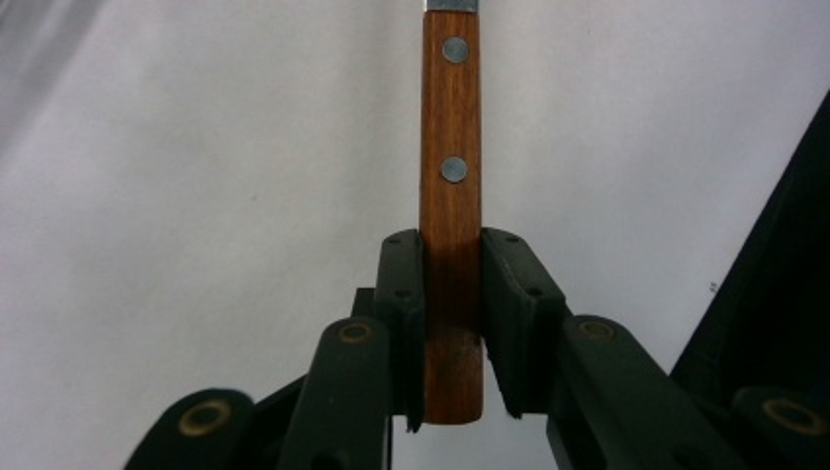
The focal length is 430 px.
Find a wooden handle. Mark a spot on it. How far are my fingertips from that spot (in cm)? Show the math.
Where the fingertips would meet: at (451, 263), depth ≈ 11.4 cm
Wooden handle: at (451, 102), depth ≈ 8.5 cm
Ahead = object depth − fingertip depth = 8.5 − 11.4 = -2.9 cm
Right of the fingertips ≈ -0.2 cm
Down from the fingertips ≈ -3.4 cm
Distance = √(ahead² + right² + down²) = √((-2.9)² + (-0.2)² + (-3.4)²) = 4.5 cm
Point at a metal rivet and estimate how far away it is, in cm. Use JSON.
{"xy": [453, 167], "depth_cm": 8.5}
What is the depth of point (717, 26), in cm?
14.0
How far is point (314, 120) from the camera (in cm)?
13.2
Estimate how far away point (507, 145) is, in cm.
13.5
